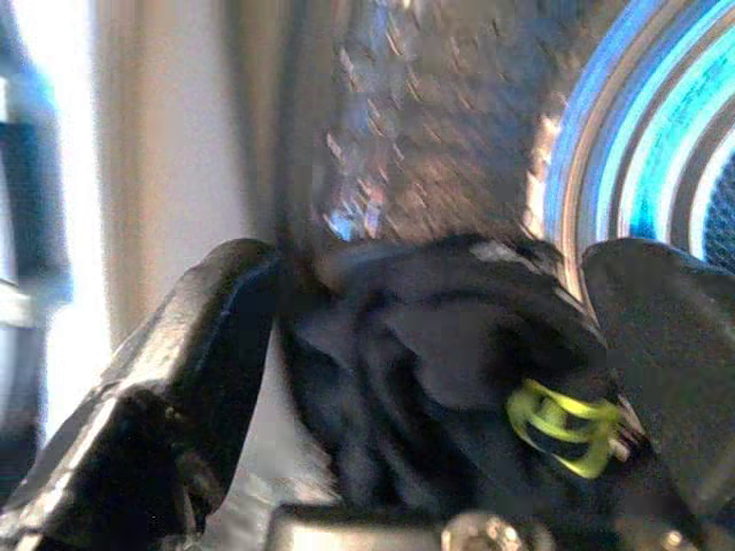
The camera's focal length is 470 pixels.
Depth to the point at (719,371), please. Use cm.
6 cm
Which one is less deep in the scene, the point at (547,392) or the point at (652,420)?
The point at (652,420)
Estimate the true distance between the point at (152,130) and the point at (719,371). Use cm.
20 cm
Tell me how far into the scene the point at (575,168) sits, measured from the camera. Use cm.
49 cm
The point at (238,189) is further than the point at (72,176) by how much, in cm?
6 cm
